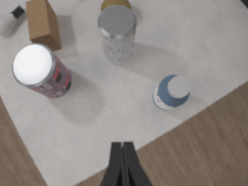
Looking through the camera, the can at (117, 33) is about 30.4 centimetres away.
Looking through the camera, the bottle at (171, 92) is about 31.9 centimetres away.
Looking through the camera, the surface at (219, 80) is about 43.4 centimetres away.
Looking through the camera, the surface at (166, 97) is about 34.2 centimetres away.
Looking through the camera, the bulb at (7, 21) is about 41.5 centimetres away.
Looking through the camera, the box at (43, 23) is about 36.5 centimetres away.
